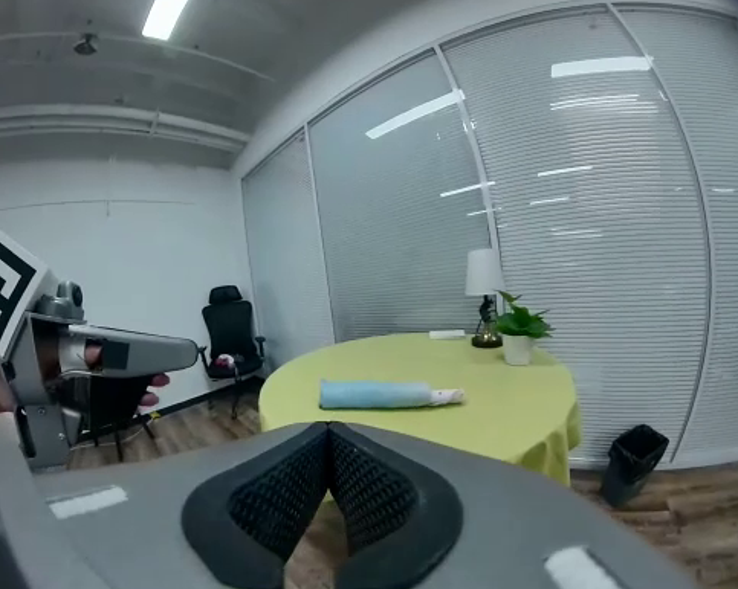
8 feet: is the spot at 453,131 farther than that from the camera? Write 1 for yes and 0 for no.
0
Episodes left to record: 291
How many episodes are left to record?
291 episodes
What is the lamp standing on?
A table with a yellow-green tablecloth
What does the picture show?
A gripper faces a round table with a yellow-green cloth, holding a long light-blue object, a lamp and a potted plant, in a room with blinds behind glass panels.
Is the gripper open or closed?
Closed, with the tips together
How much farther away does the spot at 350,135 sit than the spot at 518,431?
3.4 feet
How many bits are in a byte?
Eight
